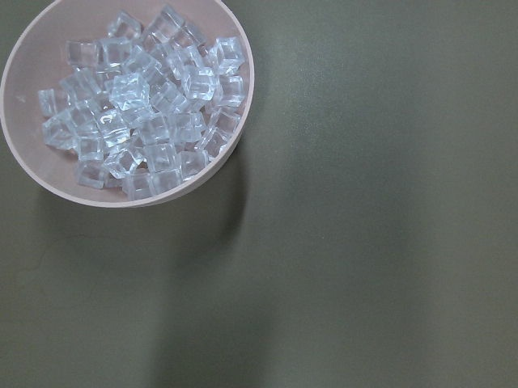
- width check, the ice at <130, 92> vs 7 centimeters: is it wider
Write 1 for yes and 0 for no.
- 0
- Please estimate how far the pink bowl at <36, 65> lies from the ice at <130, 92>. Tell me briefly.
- Roughly 8.7 centimeters in a straight line.
